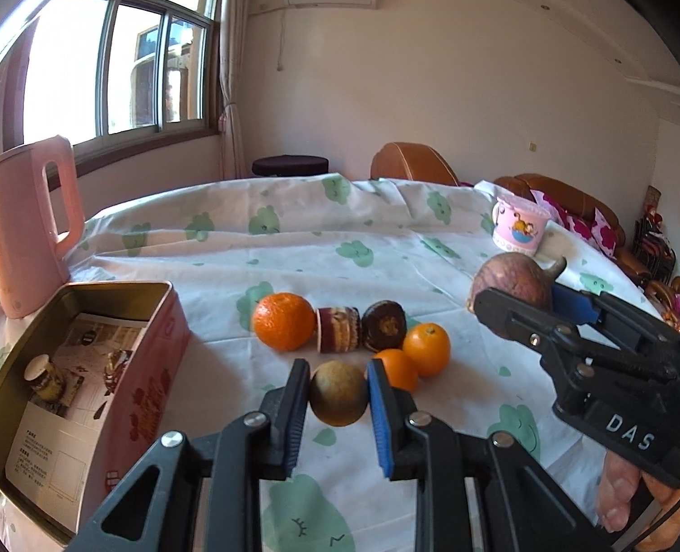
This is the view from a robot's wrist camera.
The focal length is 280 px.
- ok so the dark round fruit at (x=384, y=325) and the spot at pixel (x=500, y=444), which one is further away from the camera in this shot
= dark round fruit at (x=384, y=325)
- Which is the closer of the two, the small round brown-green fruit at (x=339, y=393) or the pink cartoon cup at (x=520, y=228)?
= small round brown-green fruit
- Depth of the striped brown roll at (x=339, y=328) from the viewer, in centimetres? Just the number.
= 18.6
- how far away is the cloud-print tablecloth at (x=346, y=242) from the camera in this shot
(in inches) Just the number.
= 14.2
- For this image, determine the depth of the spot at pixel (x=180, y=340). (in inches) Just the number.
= 7.1
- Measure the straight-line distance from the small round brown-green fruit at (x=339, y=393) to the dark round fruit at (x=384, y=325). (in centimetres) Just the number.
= 10.5
